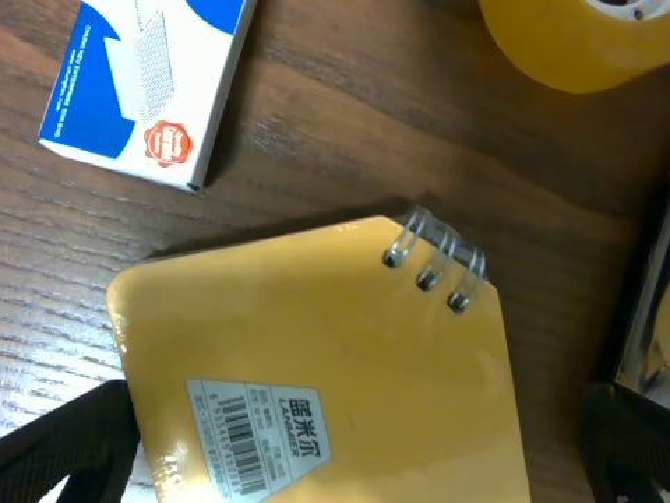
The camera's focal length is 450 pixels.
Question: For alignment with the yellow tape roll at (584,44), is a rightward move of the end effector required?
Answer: Yes.

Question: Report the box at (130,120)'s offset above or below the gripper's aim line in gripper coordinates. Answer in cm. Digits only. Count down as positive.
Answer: -5.8

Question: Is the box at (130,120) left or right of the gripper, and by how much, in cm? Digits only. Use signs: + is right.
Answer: -4.2

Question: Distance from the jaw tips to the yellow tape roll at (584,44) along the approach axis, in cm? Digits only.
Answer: 3.6

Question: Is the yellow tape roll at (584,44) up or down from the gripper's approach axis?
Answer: up

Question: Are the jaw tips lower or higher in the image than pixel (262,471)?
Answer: Higher.

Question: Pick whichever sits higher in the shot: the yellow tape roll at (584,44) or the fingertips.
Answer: The yellow tape roll at (584,44).

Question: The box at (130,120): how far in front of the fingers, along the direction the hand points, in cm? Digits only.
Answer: 1.6

